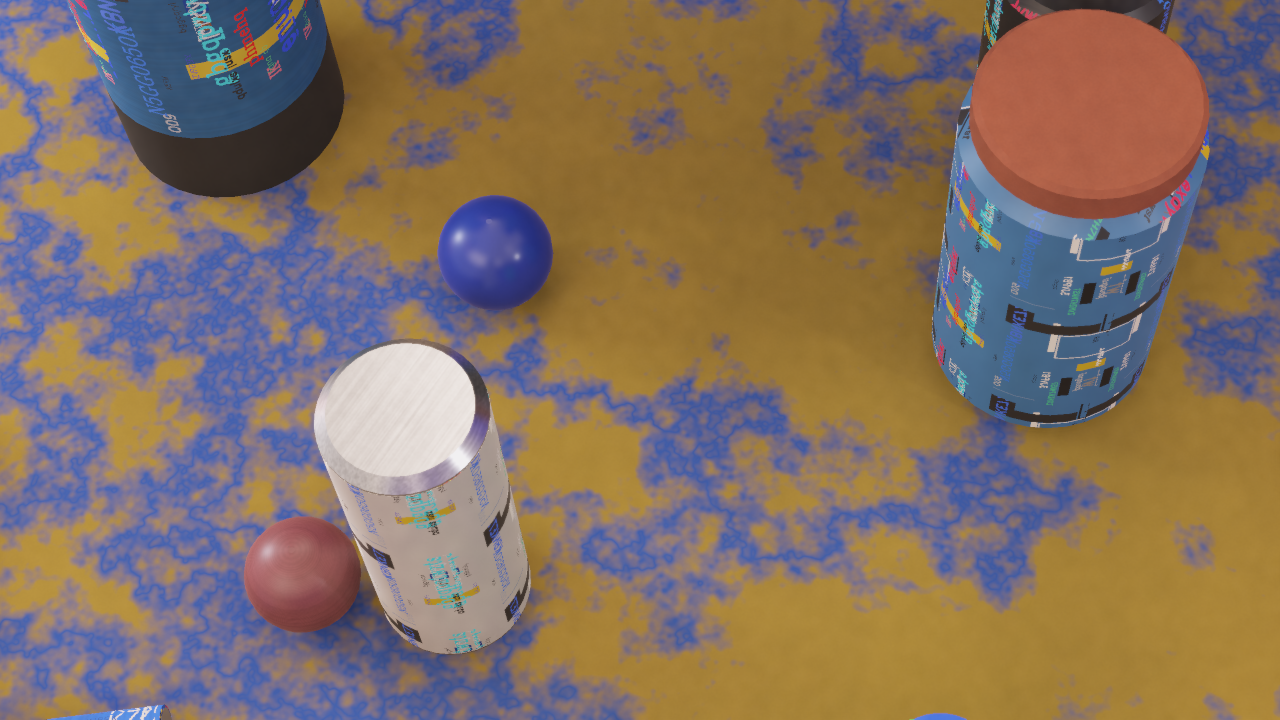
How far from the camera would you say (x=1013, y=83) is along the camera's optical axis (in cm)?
66.6

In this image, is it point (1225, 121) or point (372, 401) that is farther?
point (1225, 121)

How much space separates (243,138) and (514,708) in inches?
9.56

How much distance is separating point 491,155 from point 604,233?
59 mm

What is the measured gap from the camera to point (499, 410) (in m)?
0.790

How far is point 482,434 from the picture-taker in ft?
2.091

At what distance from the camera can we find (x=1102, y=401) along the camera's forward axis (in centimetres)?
75.9

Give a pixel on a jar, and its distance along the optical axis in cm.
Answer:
(1066,214), 65.5 cm

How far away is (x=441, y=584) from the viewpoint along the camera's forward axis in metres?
0.687

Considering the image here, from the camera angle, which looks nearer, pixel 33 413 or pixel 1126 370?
pixel 1126 370

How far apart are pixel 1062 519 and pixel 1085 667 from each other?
0.055 metres

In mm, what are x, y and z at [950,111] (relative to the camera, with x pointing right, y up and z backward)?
(122, 98, -845)

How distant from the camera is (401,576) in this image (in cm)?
68.4

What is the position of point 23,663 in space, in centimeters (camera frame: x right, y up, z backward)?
(-21.5, -10.6, -75.1)

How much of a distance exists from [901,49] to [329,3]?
0.774 ft

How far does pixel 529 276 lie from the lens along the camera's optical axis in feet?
2.574

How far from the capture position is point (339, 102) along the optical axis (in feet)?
2.803
